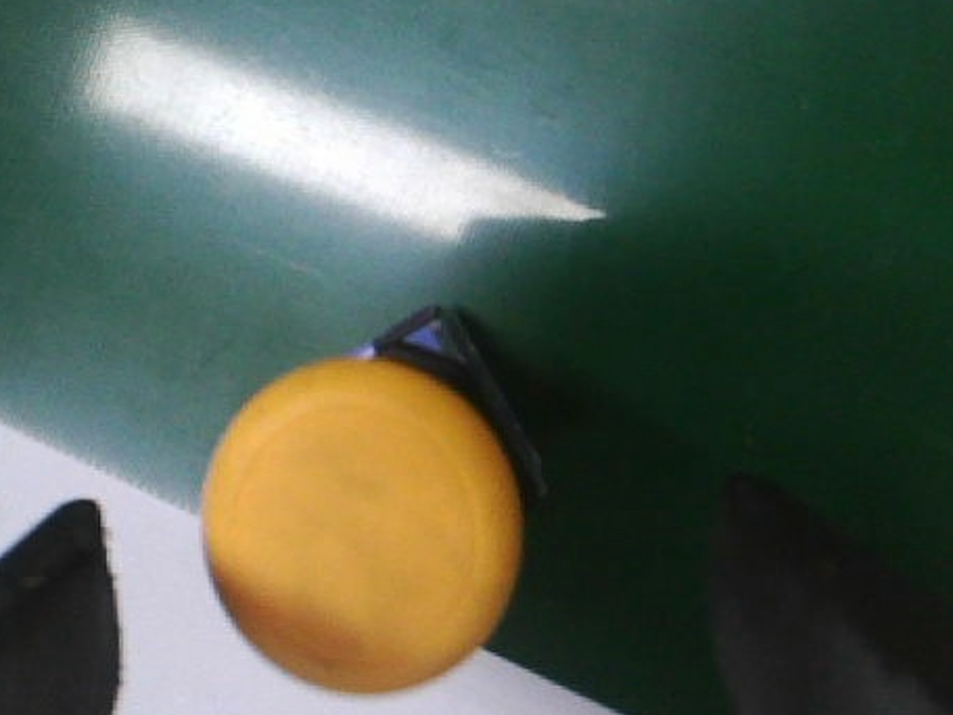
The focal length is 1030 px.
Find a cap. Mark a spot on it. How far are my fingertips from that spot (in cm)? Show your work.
Where the fingertips would meet: at (427, 567), depth ≈ 11.7 cm
Cap: at (362, 517), depth ≈ 10.7 cm
Ahead = object depth - fingertip depth = 10.7 - 11.7 = -1.0 cm
Right of the fingertips ≈ -0.7 cm
Down from the fingertips ≈ -0.8 cm
Straight-line distance = √(ahead² + right² + down²) = √((-1.0)² + (-0.7)² + (-0.8)²) = 1.5 cm
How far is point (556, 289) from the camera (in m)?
0.188
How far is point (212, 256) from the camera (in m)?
0.197
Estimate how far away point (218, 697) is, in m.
0.271
